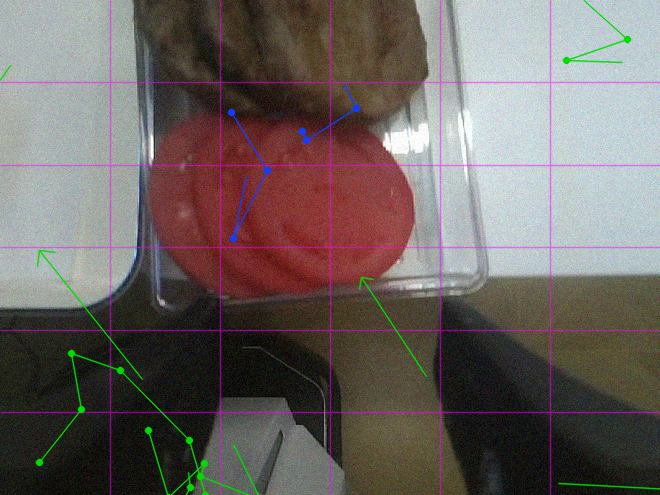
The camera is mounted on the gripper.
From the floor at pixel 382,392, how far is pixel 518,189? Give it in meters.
0.509 m

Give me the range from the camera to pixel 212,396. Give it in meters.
0.112 m

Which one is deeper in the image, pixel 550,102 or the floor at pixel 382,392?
the floor at pixel 382,392

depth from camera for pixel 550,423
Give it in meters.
0.066 m

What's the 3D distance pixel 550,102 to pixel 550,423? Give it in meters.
0.227 m

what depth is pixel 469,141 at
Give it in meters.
0.254 m

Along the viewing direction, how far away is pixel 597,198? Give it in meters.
0.252 m

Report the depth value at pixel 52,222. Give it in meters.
0.248 m

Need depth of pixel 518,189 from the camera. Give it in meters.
0.252 m

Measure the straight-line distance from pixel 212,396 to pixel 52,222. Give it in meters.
0.180 m

